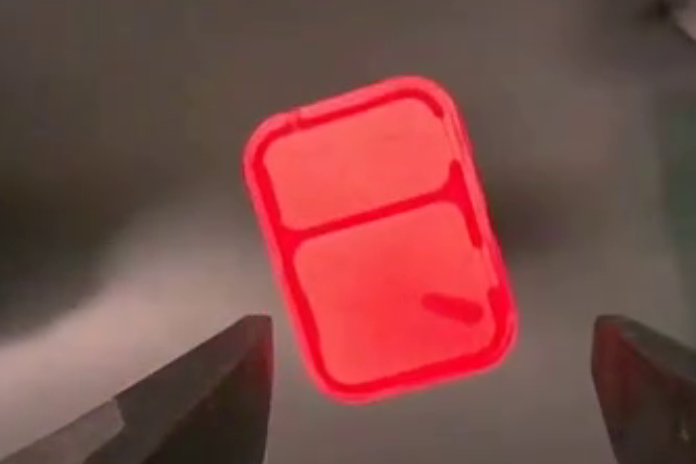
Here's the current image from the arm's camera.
The red box has a width of 4.8 cm.
Along the camera's viewing axis, the red box is 14.5 cm out.
